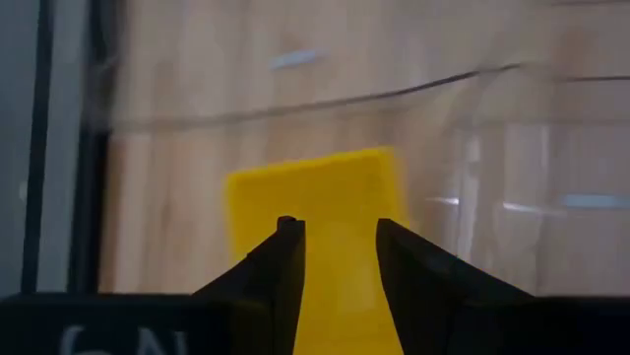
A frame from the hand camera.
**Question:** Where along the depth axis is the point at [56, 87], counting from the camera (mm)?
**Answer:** 281 mm

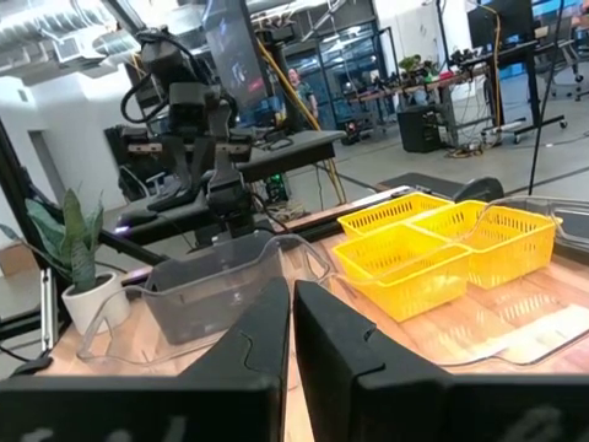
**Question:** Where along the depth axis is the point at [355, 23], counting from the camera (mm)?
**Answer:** 4573 mm

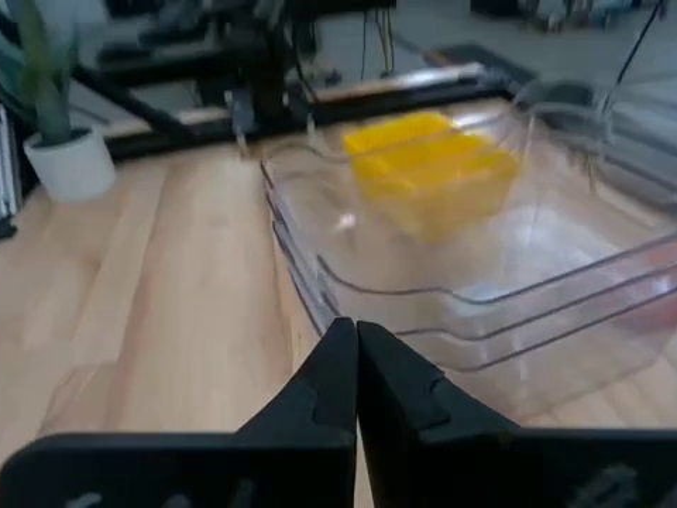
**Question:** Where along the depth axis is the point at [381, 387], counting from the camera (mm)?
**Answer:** 78 mm

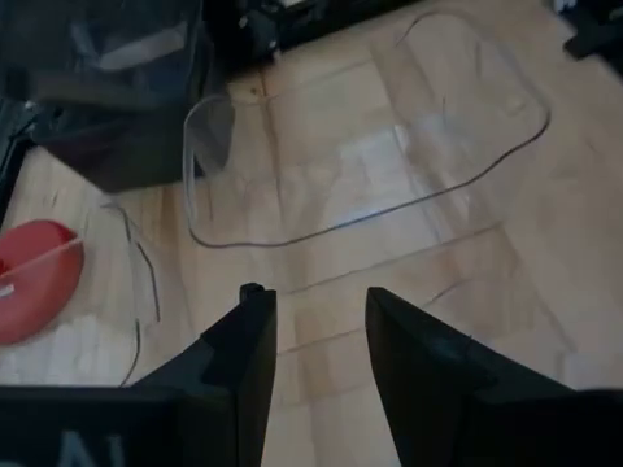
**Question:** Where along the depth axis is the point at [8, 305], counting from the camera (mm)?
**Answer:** 424 mm

